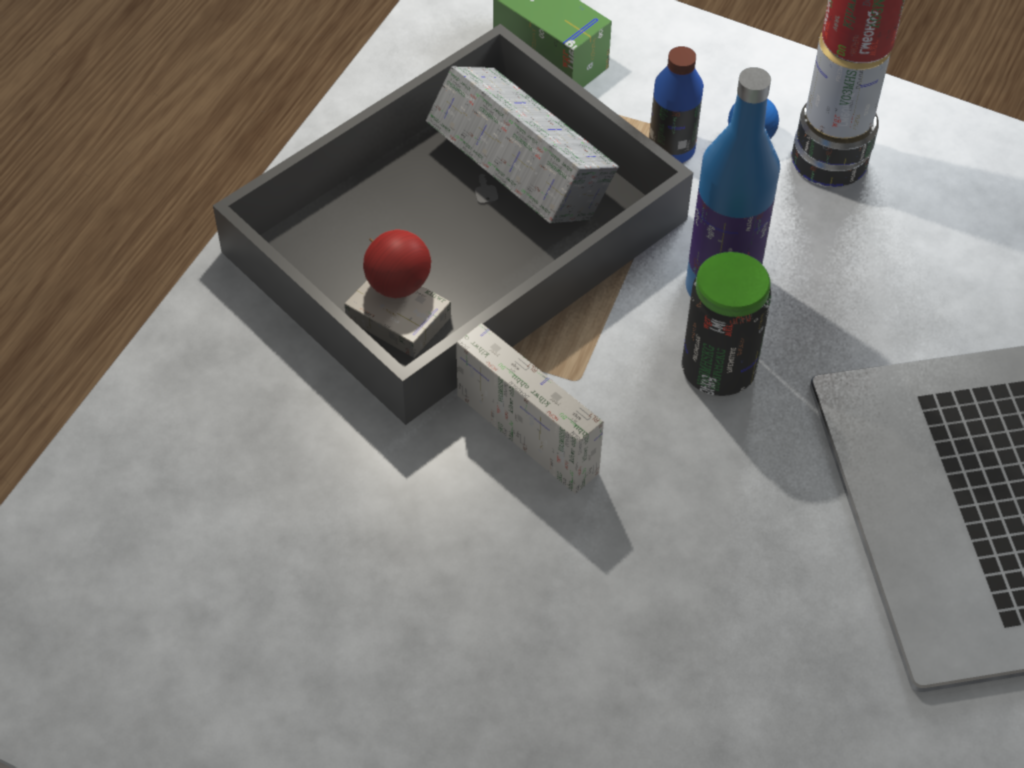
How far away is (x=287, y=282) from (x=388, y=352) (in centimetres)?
12.4

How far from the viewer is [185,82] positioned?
305.3 centimetres

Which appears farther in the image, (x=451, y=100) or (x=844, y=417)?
(x=451, y=100)

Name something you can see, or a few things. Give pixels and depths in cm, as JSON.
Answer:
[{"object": "jar", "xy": [726, 323], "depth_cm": 174.1}, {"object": "can", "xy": [844, 94], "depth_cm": 189.8}]

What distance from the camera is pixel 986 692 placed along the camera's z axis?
5.427ft

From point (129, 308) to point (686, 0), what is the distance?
111.5cm

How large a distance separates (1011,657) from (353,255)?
78.1 cm

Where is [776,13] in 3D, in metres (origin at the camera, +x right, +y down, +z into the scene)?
(0.456, -0.639, 3.162)

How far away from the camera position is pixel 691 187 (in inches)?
76.25

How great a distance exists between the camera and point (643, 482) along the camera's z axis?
5.847 ft

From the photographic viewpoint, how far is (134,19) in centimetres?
313.9

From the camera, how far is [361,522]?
1.75 m

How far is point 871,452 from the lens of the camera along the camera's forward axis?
179.1cm

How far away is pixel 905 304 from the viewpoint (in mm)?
1914

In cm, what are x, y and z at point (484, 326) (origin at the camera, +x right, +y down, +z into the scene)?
(-2.7, -5.6, 177.8)

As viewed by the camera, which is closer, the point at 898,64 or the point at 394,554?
the point at 394,554

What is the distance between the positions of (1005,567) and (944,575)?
5.9 centimetres

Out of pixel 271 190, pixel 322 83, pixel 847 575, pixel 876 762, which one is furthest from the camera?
pixel 322 83
